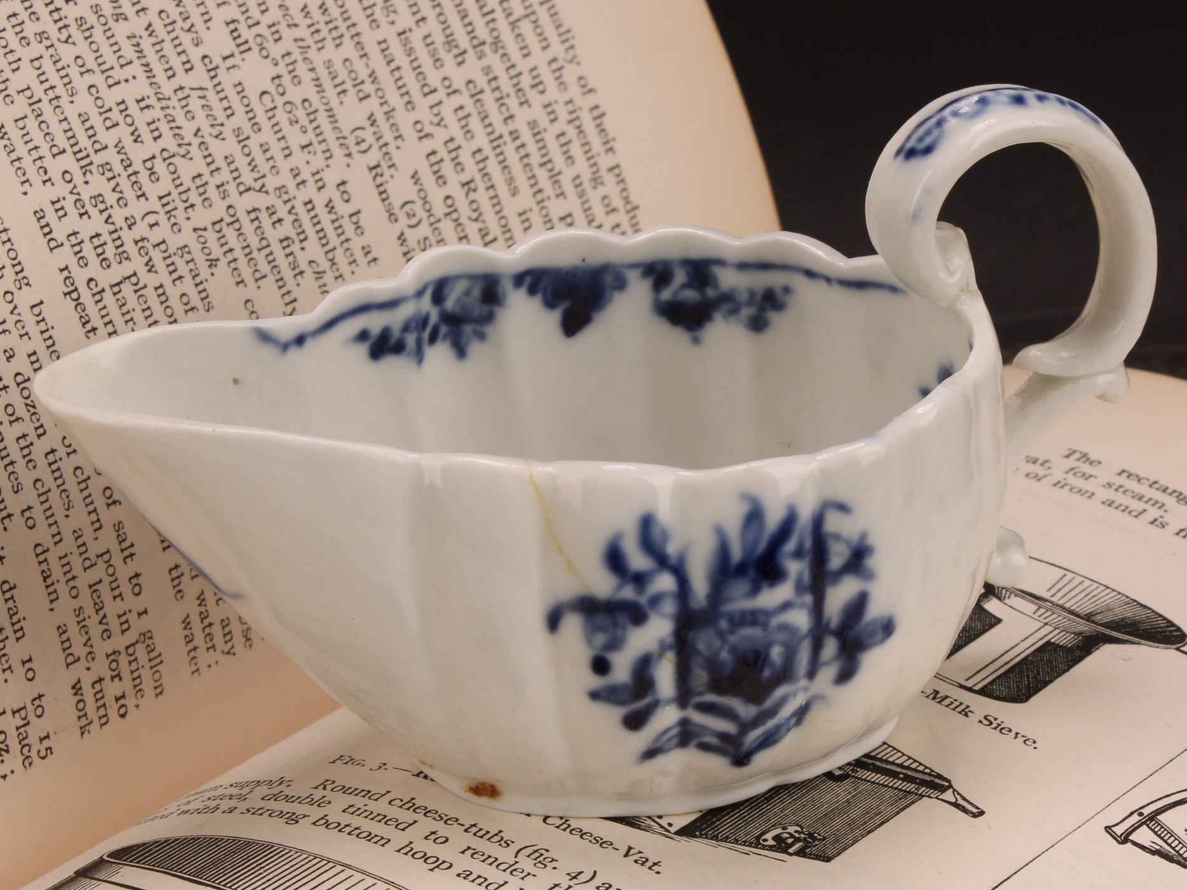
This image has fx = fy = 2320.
### If you measured the scalloped rim at column 505, row 266 with a tape, what would you get along its longest side in mm? Just the number.
98

